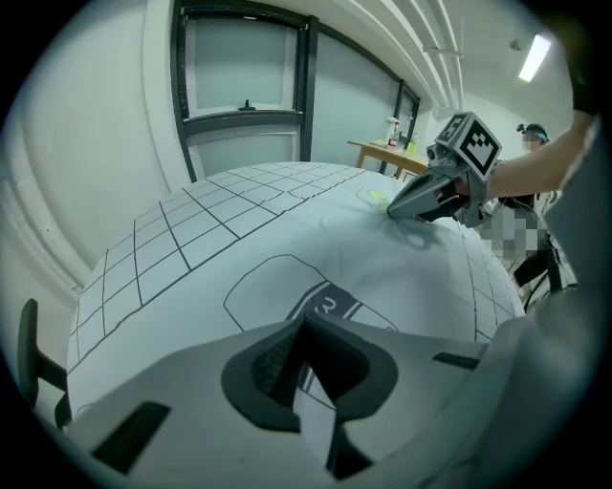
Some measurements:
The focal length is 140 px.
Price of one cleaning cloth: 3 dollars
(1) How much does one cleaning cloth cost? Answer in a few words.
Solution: 3 dollars
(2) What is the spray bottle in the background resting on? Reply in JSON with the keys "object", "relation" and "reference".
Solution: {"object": "spray bottle", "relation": "on", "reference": "wooden table"}
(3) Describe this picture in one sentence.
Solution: A fisheye view over a gripper's jaws shows a white surface with black grid lines, another hand-held gripper with a black-and-white marker on it, and a room with frosted windows and a person in the background.
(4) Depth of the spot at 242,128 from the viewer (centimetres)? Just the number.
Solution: 79.1
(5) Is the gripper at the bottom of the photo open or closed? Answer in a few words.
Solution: Partly open
